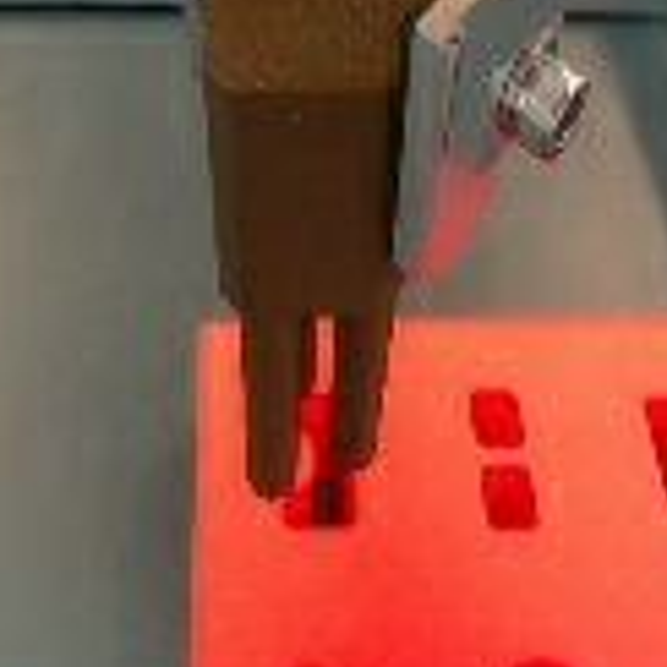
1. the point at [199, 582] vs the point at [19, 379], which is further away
point at [19, 379]
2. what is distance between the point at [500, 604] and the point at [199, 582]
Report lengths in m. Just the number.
0.101
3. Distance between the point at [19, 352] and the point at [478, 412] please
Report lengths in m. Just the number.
0.204
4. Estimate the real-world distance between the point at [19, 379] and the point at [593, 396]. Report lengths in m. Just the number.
0.242
